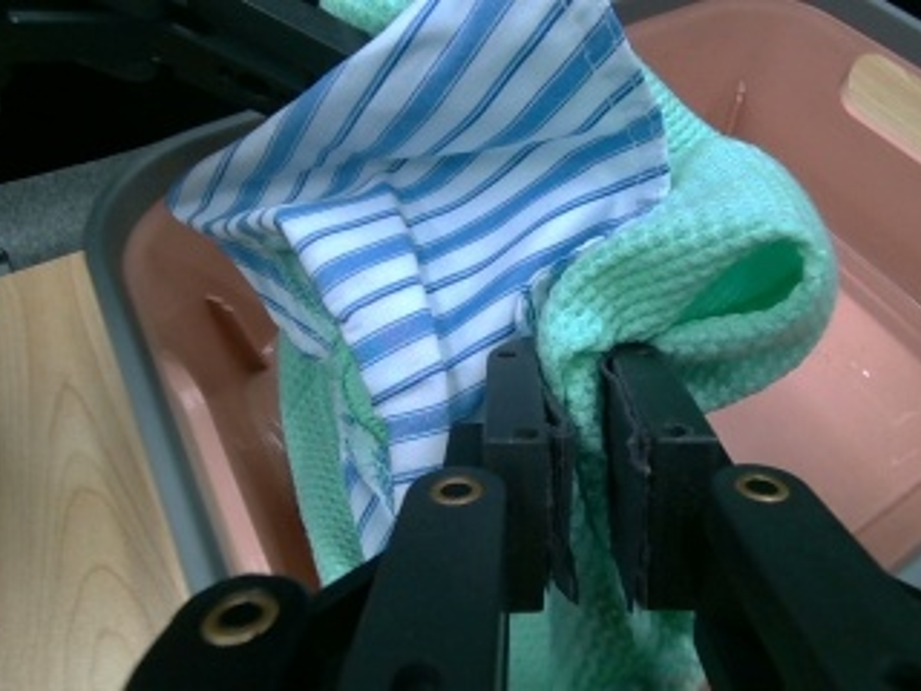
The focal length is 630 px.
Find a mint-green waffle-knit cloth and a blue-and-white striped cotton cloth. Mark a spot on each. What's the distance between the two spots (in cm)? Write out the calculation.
Mint-green waffle-knit cloth: pixel (706, 283), depth ≈ 9.3 cm
Blue-and-white striped cotton cloth: pixel (464, 154), depth ≈ 10.3 cm
Gap in the image plane ≈ 4.3 cm
Depth gap = 10.3 - 9.3 = 1.0 cm
Straight-line distance = √(gap in the image plane² + depth gap²) = √(4.3² + 1.0²) = 4.4 cm
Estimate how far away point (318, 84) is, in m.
0.10
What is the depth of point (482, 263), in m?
0.10
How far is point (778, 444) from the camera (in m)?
0.22
